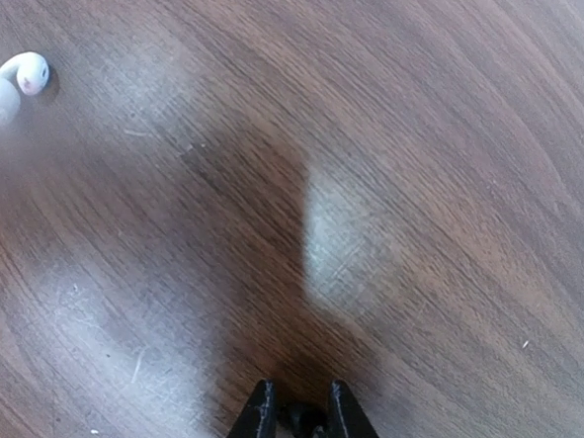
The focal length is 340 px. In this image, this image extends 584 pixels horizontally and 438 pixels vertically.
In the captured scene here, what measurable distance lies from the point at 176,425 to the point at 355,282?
0.250 ft

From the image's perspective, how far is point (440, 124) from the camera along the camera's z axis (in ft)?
0.321

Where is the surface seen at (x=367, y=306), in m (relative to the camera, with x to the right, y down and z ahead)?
(0.022, 0.026, 0.096)

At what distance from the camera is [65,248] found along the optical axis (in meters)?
0.091

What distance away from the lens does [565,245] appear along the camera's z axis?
0.330 feet

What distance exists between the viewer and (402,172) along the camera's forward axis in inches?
3.82

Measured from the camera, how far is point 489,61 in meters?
0.099

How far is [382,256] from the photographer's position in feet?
0.317

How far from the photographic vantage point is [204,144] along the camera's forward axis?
9.4 cm

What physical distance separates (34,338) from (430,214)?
0.467 ft

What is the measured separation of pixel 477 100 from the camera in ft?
0.324

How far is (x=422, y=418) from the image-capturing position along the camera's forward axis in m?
0.097

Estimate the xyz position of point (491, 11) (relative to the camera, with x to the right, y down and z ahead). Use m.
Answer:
(0.080, -0.083, 0.100)

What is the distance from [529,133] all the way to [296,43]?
0.090 metres

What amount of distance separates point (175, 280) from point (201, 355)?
24mm

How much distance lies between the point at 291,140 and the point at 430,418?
0.346 ft

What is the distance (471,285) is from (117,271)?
0.370ft

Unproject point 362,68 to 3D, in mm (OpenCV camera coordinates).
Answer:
(22, -47, 97)
